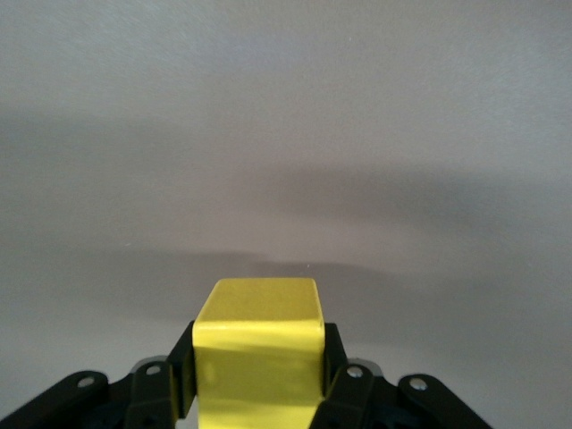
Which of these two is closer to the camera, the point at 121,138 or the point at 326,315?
the point at 121,138

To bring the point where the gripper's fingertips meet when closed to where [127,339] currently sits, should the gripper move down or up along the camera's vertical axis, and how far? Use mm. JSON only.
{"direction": "down", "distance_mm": 26}

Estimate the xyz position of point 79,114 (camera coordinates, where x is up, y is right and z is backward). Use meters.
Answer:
(0.057, -0.118, -0.194)

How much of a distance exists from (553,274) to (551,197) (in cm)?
5.4

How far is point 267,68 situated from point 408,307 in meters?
0.173

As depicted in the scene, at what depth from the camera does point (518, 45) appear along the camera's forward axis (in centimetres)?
18.1

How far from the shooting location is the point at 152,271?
0.224m

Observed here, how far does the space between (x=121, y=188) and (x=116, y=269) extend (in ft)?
0.181

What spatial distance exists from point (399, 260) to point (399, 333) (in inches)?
2.19

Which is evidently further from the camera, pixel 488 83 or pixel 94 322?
pixel 94 322

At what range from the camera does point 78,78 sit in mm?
188

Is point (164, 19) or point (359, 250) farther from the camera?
point (359, 250)

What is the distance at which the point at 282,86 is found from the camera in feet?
0.618

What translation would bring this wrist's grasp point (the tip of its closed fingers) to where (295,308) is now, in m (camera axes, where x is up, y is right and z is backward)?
(0.020, 0.014, 0.017)

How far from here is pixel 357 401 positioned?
0.321 ft

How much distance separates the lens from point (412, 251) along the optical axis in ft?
0.713

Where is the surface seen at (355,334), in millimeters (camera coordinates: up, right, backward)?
(-81, 46, -237)

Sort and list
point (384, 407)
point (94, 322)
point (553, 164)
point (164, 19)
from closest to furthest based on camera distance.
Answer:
1. point (384, 407)
2. point (164, 19)
3. point (553, 164)
4. point (94, 322)

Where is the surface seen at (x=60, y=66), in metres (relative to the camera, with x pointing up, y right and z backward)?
(0.081, -0.124, -0.186)

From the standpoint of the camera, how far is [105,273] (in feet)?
0.737

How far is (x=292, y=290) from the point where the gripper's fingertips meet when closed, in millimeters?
28

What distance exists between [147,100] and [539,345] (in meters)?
0.300

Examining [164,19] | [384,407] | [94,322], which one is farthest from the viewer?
[94,322]

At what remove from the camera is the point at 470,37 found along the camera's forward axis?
0.180 metres

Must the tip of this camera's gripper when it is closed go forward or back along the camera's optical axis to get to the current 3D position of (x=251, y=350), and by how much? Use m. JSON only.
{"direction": "back", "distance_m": 0.029}

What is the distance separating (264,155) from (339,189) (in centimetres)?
4.8

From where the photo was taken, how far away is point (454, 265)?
0.220 m
